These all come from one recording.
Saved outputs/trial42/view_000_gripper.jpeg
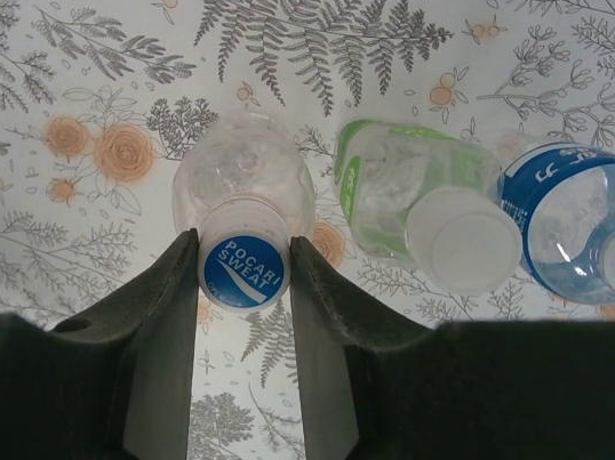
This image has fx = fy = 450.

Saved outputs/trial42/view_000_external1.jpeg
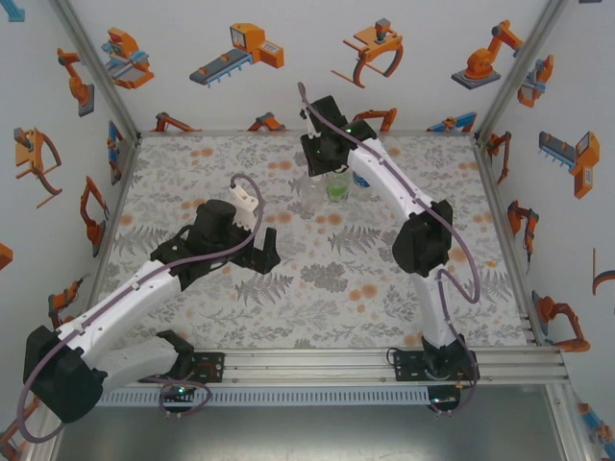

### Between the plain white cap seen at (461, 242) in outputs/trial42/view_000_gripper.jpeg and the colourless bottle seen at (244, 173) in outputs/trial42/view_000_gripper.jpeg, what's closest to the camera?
plain white cap

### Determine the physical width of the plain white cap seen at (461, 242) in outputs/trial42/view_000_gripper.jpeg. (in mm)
37

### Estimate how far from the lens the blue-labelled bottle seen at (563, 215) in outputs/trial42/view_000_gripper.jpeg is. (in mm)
181

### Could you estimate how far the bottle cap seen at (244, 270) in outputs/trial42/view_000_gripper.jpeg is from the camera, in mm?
107

